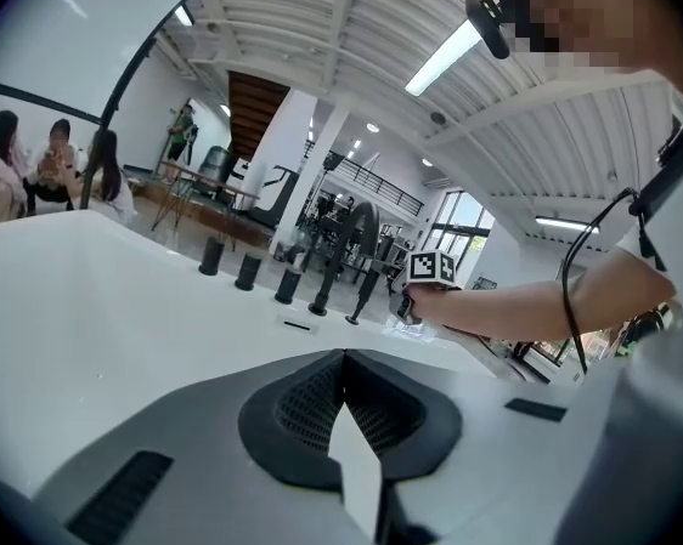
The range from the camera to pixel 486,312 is 0.26m.
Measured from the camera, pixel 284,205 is 2.88m away.
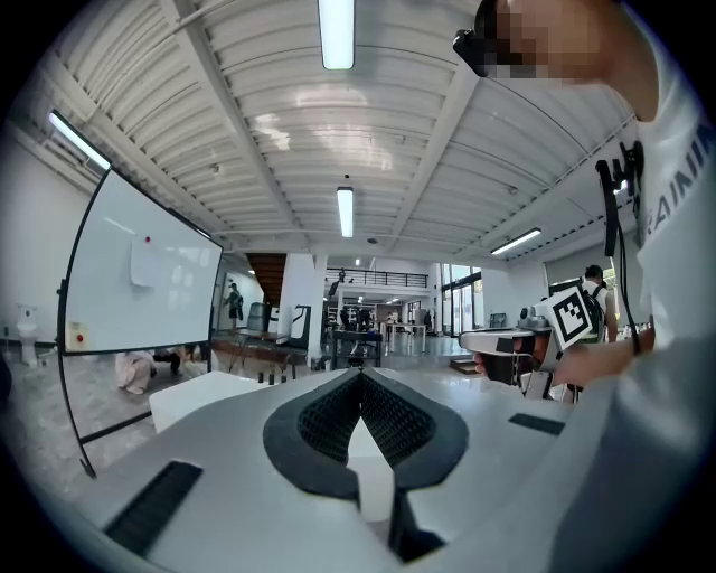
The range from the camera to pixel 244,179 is 1.90m.
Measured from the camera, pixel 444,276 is 5.38m away.
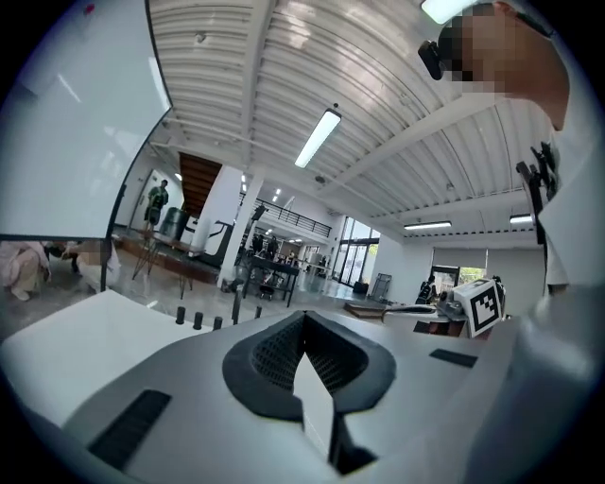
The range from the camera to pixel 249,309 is 2.23m.
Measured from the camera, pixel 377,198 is 3.09m away.
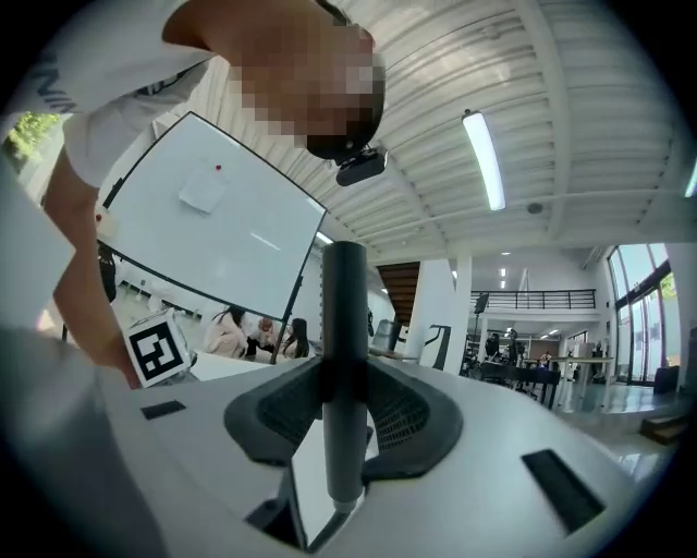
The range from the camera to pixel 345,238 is 3.68m.
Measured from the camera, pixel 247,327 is 1.88m away.
